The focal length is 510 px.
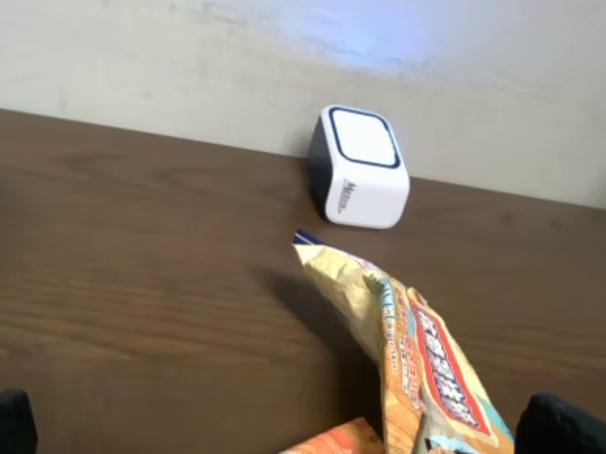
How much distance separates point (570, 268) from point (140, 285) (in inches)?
19.55

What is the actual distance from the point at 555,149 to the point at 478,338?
402mm

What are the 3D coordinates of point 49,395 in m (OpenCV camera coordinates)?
(-0.138, 0.092, 0.265)

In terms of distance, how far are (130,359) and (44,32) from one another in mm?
369

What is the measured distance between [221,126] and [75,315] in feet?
1.073

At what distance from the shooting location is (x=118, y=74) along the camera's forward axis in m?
0.533

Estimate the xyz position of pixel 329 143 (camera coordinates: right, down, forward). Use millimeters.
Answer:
(26, -84, 519)

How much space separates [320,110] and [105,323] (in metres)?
0.381

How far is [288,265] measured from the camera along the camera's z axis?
439 mm

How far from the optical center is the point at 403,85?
2.025 feet

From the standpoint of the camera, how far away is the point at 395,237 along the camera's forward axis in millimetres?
541

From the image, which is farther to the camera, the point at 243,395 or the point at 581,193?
the point at 581,193

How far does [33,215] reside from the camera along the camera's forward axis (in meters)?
0.387

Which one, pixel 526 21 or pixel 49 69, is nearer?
pixel 49 69

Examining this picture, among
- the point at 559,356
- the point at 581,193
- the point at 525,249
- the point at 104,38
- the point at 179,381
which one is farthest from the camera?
the point at 581,193

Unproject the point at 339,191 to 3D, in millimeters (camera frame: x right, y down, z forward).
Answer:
(34, -34, 501)

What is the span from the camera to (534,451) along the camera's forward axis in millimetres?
90

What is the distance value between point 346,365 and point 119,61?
0.390m

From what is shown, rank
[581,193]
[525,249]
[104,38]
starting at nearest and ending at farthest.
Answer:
[104,38] < [525,249] < [581,193]

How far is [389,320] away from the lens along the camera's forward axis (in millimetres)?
278

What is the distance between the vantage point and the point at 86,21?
0.499 m

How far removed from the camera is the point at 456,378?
286 millimetres
